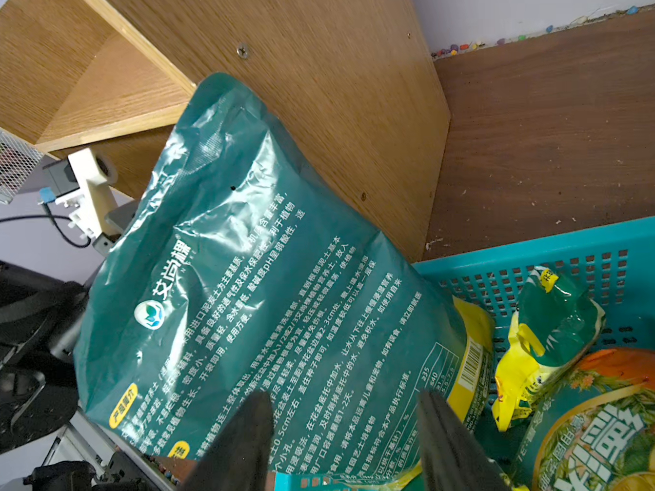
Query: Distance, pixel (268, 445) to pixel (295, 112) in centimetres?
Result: 19.3
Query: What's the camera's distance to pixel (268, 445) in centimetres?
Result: 8.9
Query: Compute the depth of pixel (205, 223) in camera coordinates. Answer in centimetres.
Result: 18.5
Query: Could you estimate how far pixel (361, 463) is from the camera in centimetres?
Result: 23.0
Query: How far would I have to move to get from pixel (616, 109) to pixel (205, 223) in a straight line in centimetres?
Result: 47.3
